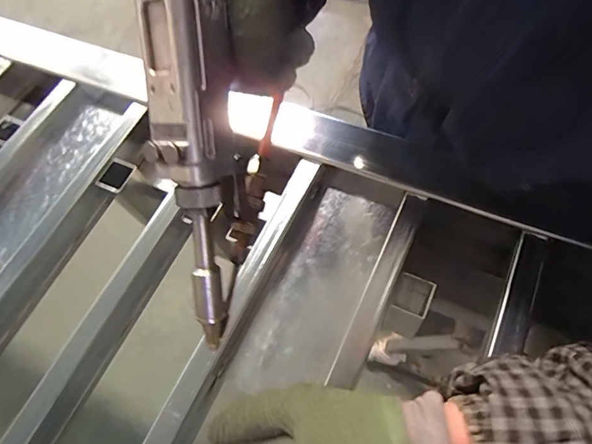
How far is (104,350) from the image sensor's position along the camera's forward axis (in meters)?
0.358

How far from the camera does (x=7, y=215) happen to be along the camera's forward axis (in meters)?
0.437

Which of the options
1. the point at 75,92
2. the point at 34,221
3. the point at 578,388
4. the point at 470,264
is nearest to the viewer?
the point at 578,388

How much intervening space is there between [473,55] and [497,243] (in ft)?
0.676

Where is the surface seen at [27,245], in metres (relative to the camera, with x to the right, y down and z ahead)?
(-0.241, 0.021, 0.392)

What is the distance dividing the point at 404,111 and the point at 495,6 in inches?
8.90

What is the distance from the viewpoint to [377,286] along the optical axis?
326mm

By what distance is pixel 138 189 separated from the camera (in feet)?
1.526

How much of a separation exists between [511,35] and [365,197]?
206 millimetres

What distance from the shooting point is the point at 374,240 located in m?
0.358

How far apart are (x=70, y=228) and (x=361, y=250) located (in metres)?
0.278

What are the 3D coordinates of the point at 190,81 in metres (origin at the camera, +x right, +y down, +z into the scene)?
(-0.052, -0.070, 0.212)

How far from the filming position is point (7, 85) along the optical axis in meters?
0.520

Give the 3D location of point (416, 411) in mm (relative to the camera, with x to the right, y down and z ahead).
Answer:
(65, 102, 221)

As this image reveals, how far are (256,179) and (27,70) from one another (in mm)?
416

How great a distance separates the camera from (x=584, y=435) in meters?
0.184

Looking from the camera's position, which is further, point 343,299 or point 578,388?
point 343,299

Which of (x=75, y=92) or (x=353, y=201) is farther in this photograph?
(x=75, y=92)

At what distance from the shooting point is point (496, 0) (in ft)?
0.596

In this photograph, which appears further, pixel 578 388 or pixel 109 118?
pixel 109 118

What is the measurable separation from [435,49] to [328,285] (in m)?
0.197

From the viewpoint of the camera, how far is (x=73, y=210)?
0.411 meters

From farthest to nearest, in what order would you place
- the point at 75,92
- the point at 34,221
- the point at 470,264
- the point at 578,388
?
1. the point at 75,92
2. the point at 34,221
3. the point at 470,264
4. the point at 578,388
